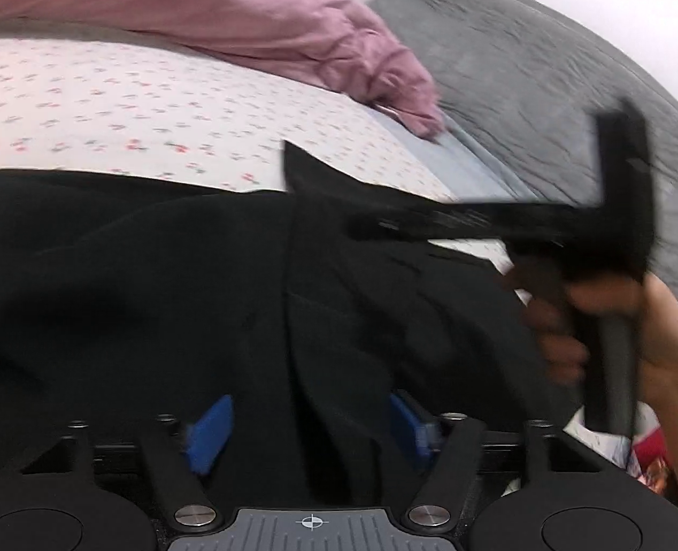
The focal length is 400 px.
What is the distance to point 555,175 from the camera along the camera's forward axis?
99.2cm

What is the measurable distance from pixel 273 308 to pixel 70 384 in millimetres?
103

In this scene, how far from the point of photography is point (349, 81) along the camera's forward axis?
0.800 m

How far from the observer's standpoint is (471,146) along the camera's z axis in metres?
1.134

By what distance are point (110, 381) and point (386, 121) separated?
2.691ft

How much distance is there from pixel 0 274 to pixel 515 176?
1.185m

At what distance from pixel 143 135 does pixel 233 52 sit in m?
0.417

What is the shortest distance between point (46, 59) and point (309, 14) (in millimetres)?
493

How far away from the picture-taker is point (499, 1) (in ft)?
3.732

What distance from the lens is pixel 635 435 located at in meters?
0.168

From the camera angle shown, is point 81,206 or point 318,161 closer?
point 81,206

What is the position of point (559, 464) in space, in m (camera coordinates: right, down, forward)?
(0.055, 0.045, 0.079)

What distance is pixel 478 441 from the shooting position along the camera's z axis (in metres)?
0.087

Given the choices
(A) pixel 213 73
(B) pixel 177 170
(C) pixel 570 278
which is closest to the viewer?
(C) pixel 570 278

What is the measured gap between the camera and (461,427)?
9.4 cm

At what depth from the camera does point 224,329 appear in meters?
0.169

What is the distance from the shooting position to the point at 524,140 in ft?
3.466

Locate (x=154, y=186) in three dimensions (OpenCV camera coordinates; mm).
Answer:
(-110, -55, 218)

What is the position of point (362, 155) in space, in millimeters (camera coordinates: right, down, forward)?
(34, -168, 543)

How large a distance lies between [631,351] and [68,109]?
0.425 m

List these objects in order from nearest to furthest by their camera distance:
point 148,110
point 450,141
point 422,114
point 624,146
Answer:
point 624,146, point 148,110, point 422,114, point 450,141

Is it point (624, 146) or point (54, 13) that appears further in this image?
point (54, 13)
